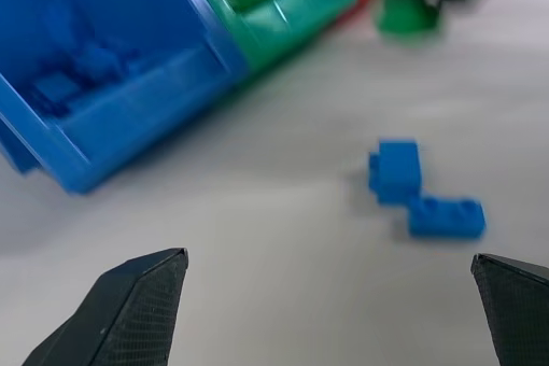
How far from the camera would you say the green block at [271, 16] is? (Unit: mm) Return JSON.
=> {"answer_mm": 272}
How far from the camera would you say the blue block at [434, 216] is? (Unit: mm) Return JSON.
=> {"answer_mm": 184}
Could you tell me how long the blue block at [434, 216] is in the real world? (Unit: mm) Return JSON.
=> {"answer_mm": 32}
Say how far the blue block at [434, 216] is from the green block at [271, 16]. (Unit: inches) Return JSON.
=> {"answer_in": 7.0}
